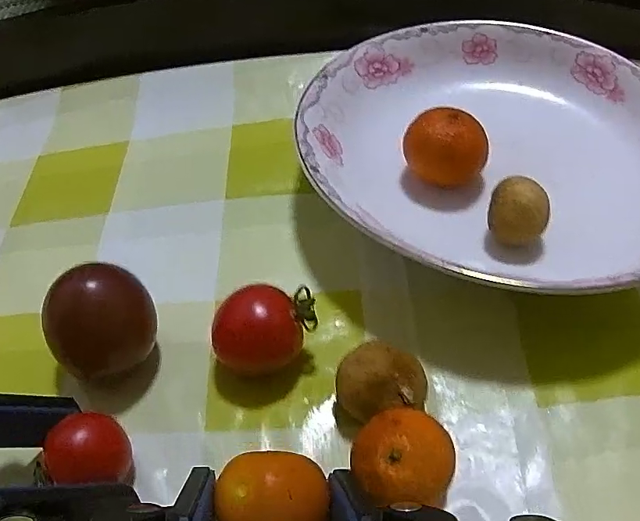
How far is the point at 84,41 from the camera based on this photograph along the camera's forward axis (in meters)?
0.335

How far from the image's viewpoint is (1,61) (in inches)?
13.56

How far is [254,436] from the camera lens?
0.600ft

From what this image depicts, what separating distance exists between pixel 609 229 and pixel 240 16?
9.20 inches

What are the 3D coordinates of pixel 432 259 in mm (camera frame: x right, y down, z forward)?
(36, -1, 182)

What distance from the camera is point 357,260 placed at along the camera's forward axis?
9.15 inches

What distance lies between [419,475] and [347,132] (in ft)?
0.539

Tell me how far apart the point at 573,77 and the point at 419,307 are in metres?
0.164

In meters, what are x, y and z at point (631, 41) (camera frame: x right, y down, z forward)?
(0.193, -0.142, 0.305)

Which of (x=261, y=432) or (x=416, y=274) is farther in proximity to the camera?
(x=416, y=274)

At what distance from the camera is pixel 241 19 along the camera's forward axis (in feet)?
1.064

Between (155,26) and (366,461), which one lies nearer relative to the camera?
(366,461)

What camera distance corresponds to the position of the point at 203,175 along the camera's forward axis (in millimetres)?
275

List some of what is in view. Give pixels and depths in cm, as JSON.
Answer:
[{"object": "orange-coloured fruit", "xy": [270, 513], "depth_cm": 12.3}]

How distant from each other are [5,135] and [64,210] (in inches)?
4.09

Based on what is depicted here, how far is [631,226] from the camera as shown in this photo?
21.8cm

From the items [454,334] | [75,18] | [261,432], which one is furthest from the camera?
[75,18]

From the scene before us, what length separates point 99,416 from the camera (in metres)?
0.167
